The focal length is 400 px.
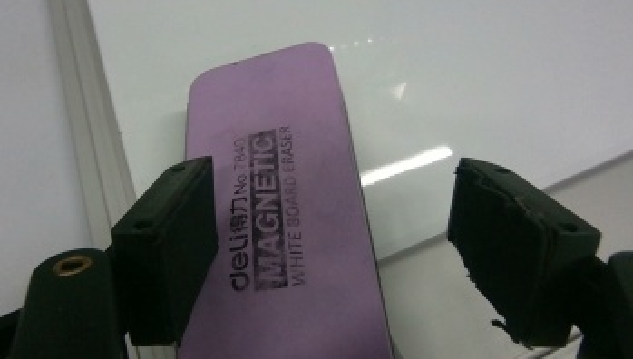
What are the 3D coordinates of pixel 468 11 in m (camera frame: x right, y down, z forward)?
(0.079, -0.087, 0.206)

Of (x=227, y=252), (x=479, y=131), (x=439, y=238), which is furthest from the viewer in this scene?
(x=479, y=131)

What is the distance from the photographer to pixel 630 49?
202 mm

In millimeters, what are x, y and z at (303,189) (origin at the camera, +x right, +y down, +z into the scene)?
(-3, 2, 86)

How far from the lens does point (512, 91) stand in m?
0.183

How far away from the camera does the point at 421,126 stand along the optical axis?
0.170 metres

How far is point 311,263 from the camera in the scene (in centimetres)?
7.9

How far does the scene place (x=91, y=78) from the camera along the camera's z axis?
16.7 centimetres

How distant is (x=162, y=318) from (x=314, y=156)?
46 mm

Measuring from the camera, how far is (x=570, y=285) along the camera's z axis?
0.221ft

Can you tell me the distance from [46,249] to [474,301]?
0.153 metres

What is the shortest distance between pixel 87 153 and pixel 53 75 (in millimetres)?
51

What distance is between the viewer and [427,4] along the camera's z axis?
0.207m

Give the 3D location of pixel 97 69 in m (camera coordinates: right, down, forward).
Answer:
(-0.099, -0.049, 0.171)

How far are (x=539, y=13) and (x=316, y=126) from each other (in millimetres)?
182

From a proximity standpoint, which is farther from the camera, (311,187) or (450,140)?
(450,140)

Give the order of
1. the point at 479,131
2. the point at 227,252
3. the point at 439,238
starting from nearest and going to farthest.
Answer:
1. the point at 227,252
2. the point at 439,238
3. the point at 479,131

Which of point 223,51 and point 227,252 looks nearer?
point 227,252

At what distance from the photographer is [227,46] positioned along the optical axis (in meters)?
0.183

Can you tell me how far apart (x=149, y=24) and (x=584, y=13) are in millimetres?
225

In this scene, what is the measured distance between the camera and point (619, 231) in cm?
15.4

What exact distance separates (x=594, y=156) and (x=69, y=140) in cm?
22.0

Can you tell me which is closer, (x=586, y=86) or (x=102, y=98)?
(x=102, y=98)
